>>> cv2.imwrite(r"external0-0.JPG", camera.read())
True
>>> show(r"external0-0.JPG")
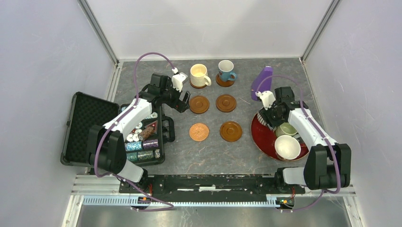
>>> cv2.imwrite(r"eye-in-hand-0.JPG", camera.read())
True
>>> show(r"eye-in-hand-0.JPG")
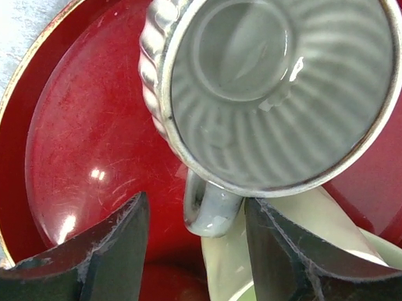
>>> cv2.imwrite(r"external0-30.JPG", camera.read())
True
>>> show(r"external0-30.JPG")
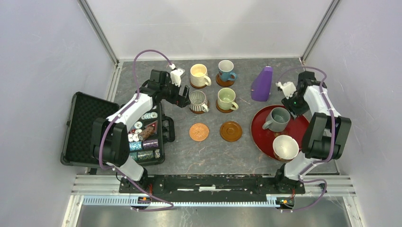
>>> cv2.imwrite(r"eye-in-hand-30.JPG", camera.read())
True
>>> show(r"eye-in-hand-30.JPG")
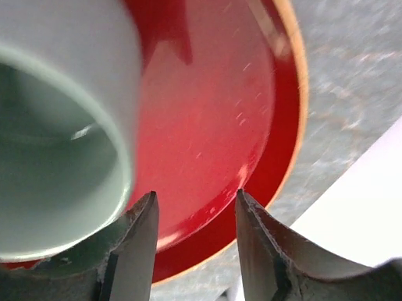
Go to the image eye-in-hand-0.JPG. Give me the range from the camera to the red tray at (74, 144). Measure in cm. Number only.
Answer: 19.7
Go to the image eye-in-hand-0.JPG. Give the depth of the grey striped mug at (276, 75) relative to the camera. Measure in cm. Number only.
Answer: 15.0
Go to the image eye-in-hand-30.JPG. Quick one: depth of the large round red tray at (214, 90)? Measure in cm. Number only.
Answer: 20.3
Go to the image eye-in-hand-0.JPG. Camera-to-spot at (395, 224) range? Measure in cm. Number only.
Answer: 26.0
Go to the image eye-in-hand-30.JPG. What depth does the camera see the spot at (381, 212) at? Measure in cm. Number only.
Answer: 28.1
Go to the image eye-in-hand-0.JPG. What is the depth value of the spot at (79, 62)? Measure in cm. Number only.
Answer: 17.7
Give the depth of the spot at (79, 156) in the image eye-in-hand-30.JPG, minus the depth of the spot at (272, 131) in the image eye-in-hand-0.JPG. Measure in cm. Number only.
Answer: 3.4
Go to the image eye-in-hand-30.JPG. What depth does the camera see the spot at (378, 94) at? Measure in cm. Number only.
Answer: 22.6
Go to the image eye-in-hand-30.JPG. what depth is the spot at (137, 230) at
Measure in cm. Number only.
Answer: 9.8
